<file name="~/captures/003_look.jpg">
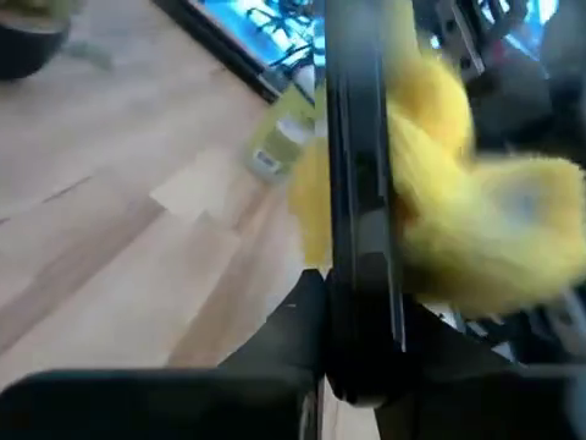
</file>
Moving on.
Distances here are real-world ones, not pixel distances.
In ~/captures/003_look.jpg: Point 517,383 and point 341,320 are 3.8 centimeters apart.
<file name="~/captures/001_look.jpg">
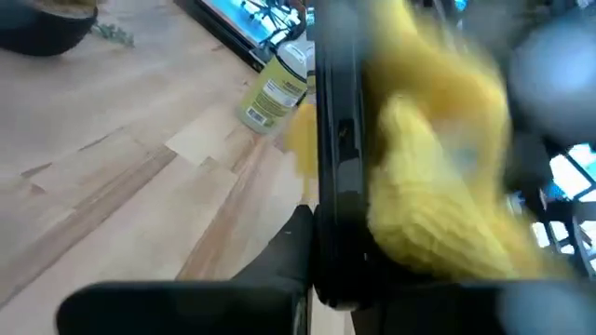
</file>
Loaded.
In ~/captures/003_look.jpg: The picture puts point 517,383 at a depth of 3.4 centimeters.
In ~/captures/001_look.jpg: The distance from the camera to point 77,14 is 35.0 centimeters.
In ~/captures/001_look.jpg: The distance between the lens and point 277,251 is 7.1 centimeters.
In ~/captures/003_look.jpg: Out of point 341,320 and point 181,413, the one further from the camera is point 341,320.
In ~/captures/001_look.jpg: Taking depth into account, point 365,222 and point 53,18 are 42.6 centimeters apart.
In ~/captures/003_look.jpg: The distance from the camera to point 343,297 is 7.0 centimeters.
